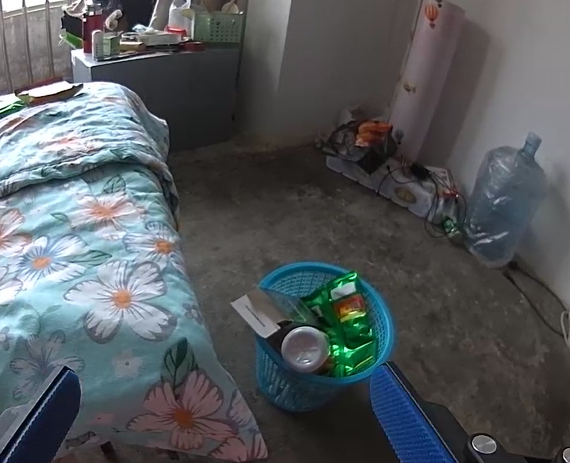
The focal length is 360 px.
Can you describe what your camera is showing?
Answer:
A blue basket holding green foil packaging and other items stands on a bare floor beside a bed with a floral cover, with a cluttered grey cabinet behind the bed and a large clear plastic bottle by the wall on the right.
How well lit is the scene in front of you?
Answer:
Rather dim, with soft daylight
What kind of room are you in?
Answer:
A simple bedroom
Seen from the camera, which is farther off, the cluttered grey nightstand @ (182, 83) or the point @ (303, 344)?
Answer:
cluttered grey nightstand
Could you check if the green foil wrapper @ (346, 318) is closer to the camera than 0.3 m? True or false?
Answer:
False.
